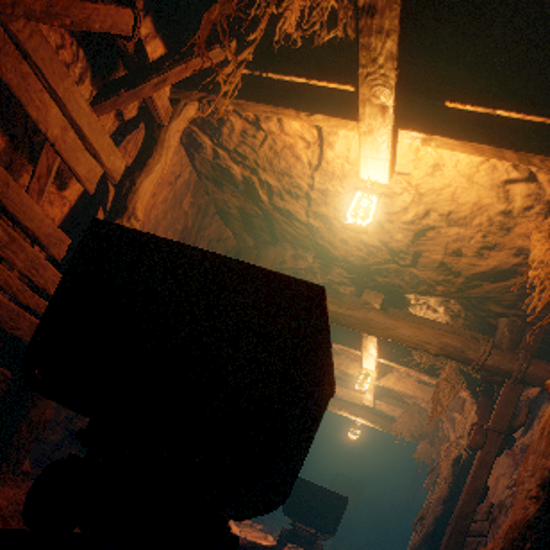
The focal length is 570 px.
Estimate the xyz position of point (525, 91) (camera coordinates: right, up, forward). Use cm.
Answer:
(171, 122, 472)

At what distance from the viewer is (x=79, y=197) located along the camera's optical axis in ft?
18.3

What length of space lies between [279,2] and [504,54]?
173 cm

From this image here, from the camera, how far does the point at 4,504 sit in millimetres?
4267

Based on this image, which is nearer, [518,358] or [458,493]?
[518,358]

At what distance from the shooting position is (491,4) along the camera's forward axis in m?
4.53

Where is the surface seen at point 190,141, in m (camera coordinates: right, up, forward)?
(-1.09, 1.59, 7.43)

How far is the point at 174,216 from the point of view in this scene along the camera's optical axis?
316 inches

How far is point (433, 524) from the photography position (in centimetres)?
965

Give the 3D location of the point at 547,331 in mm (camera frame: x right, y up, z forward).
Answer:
(3578, -839, 8356)

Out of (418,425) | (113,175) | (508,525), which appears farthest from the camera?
(418,425)

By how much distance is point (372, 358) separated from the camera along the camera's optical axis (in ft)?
35.1

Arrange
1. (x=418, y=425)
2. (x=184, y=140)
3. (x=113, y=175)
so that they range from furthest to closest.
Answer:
(x=418, y=425) > (x=184, y=140) > (x=113, y=175)

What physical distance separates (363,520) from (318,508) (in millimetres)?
11337

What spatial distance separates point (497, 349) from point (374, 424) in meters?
6.80

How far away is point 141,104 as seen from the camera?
580 cm

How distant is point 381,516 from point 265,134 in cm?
1829

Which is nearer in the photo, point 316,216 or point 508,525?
point 508,525

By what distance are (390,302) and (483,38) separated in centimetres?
523

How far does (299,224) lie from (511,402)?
3.60 m

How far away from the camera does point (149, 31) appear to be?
5.44m

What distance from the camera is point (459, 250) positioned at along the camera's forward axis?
23.5ft
